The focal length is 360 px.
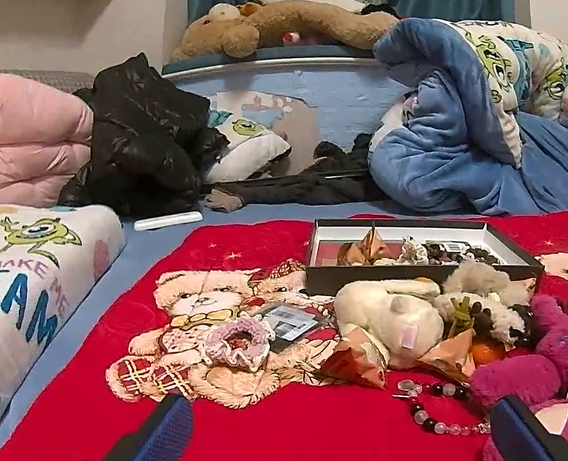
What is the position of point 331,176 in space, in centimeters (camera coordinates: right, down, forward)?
(13.4, -15.9, 101.9)

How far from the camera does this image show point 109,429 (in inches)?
8.24

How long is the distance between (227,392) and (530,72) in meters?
1.21

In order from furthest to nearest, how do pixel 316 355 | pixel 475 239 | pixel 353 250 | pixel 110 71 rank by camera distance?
pixel 110 71, pixel 475 239, pixel 353 250, pixel 316 355

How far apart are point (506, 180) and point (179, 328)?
82.1 centimetres

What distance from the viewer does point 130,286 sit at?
47.8cm

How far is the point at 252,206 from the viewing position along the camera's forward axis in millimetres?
951

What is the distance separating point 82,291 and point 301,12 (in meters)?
1.15

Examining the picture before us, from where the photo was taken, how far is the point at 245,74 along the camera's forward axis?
1.24m

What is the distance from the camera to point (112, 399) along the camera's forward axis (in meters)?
0.24

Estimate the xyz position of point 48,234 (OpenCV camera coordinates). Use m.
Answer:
(-0.371, -0.012, 0.464)

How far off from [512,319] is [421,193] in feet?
1.82

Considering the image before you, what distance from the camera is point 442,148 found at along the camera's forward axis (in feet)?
2.62

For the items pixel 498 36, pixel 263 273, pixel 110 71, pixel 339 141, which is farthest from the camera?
pixel 339 141

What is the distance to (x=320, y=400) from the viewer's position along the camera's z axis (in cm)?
23.3

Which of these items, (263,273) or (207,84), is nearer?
(263,273)

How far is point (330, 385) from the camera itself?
249 mm

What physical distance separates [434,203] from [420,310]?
58.3 centimetres

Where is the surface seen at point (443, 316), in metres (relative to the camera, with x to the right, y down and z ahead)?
(0.140, 0.073, 0.282)

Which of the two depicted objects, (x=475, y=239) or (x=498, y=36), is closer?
(x=475, y=239)

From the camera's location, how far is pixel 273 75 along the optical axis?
1231 millimetres

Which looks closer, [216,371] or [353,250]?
[216,371]

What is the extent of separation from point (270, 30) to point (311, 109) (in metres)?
0.36
